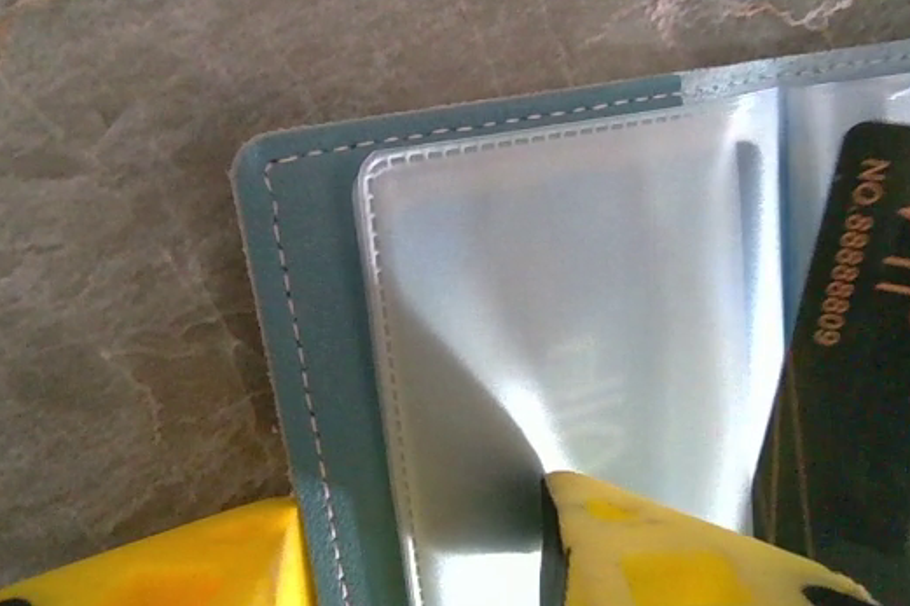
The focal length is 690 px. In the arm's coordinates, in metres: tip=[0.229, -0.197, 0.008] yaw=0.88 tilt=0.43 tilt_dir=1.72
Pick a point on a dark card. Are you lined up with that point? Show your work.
Dark card: pixel (874, 461)
Where the gripper would land: (429, 512)
Gap right in the picture ≈ 0.061 m
Gap up in the picture ≈ 0.004 m
Picture right, in the arm's axes = (cos(yaw), sin(yaw)) = (cos(0.88), sin(0.88)) = (0.637, 0.771)
Picture up, in the arm's axes = (-sin(yaw), cos(yaw)) = (-0.771, 0.637)
Move = gap right * picture right + gap up * picture up = 0.061 * (0.637, 0.771) + 0.004 * (-0.771, 0.637) = (0.036, 0.050) m
New position = tip + move = (0.229, -0.197) + (0.036, 0.050) = (0.265, -0.147) m
Length of the move = sqrt(0.036^2 + 0.050^2) = 0.062 m
Lined up (within 0.02 m)? 0.062 >= 0.02, so no
